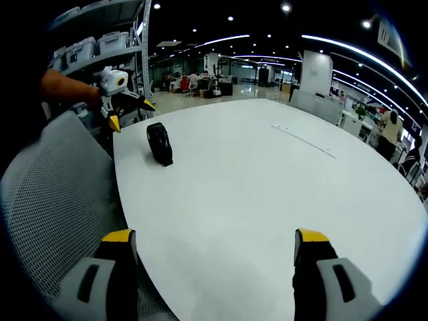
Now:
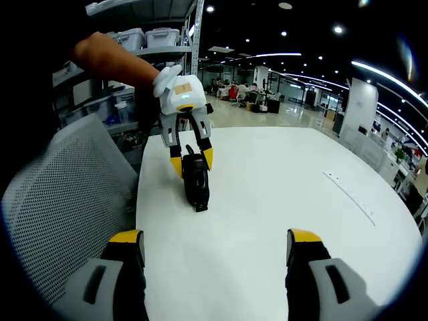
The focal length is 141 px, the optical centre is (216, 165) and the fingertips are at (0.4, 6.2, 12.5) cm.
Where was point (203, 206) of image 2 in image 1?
[169, 161]
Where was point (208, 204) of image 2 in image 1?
[172, 159]
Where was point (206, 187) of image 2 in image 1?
[169, 145]
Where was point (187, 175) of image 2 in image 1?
[151, 137]
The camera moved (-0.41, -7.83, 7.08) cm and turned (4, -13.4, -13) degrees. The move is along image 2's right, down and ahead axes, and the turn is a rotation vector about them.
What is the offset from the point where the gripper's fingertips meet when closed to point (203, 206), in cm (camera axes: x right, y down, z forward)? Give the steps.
Match in image 1: (169, 161)
Lens distortion: small
Corrected for the turn = (169, 161) rotated by (-4, 13.4, 13) degrees = (204, 164)
Shift in y = 164 - 206 = -42 px
Pixels from centre = 164 - 165 = -1 px
Depth = (focal length * move down - pixels from centre * move ahead) / shift = (141 * (-7.83) - (-1) * 7.08) / (-42) = (-1104.03 - (-7.08)) / (-42) = -1096.95 / (-42) = 26.1 cm
Right of the camera: about -2.4 cm
Down from the camera: about 7.8 cm
Offset = (right, down, depth) - fingertips = (-2.4, 7.8, 26.1) - (0.4, 6.2, 12.5) = (-2.8, 1.6, 13.6) cm
Between the fingers? no
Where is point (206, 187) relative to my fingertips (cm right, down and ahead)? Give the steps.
Match in image 1: (169, 145)
Lens distortion: small
Corrected for the turn = (169, 145) rotated by (-4, 13.4, 13) degrees = (208, 150)
Shift in y = 150 - 187 = -37 px
Pixels from centre = 150 - 165 = -15 px
Depth = (focal length * move down - pixels from centre * move ahead) / shift = (141 * (-7.83) - (-15) * 7.08) / (-37) = (-1104.03 - (-106.2)) / (-37) = -997.83 / (-37) = 27.0 cm
Right of the camera: about -1.7 cm
Down from the camera: about 4.2 cm
Offset = (right, down, depth) - fingertips = (-1.7, 4.2, 27.0) - (0.4, 6.2, 12.5) = (-2.1, -2.0, 14.5) cm
Between the fingers? no
